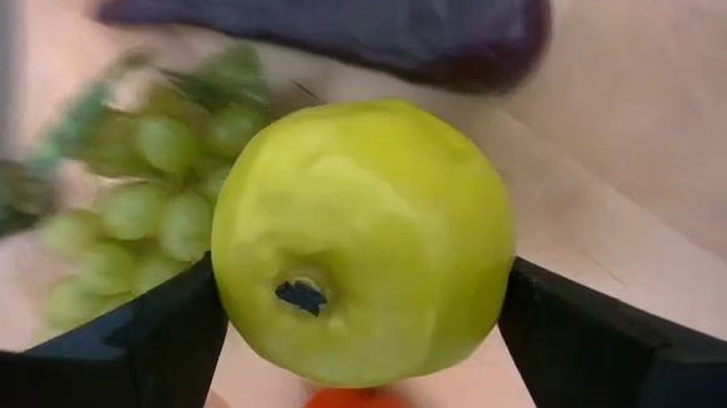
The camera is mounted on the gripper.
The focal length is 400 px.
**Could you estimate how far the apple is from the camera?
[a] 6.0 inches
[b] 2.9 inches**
b

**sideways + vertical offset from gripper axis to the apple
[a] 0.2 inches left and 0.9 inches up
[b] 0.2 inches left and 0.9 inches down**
a

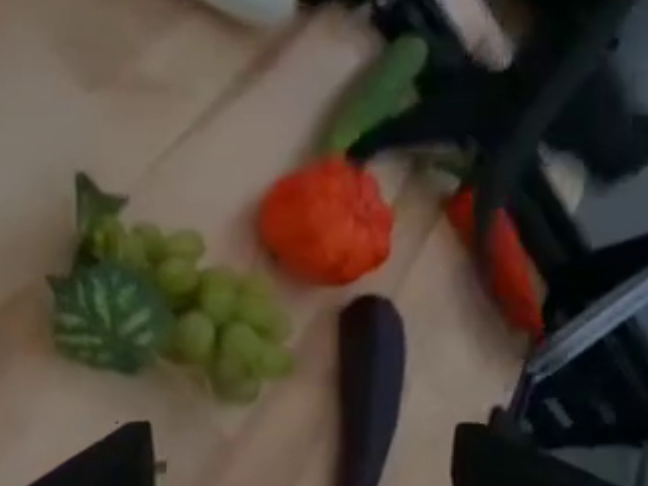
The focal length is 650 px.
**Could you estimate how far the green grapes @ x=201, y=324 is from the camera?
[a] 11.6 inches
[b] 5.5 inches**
a

